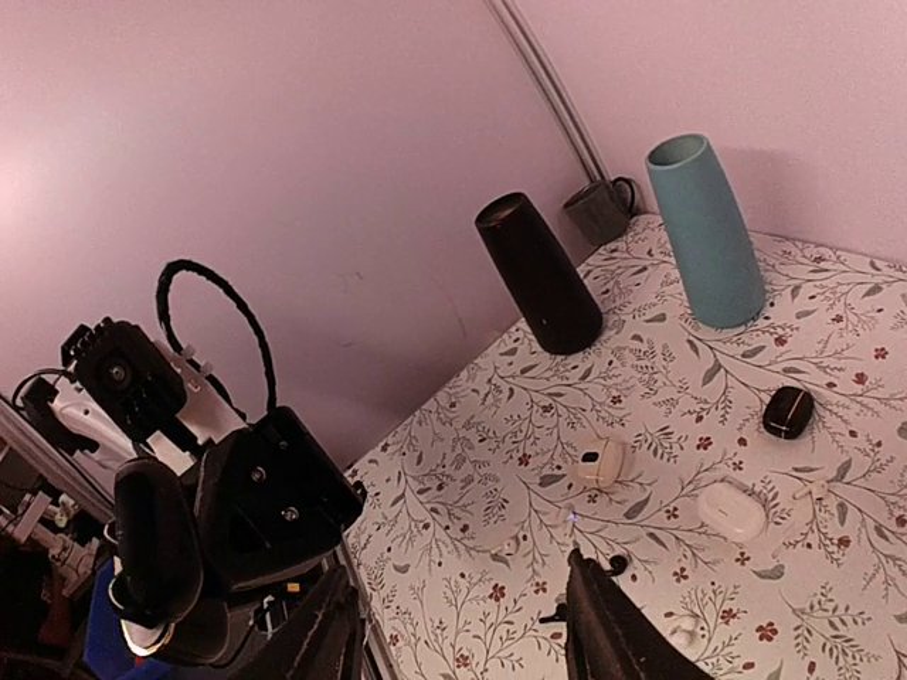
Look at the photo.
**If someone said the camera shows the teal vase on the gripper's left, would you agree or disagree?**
Disagree

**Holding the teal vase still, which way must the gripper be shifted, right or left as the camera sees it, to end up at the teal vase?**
Right

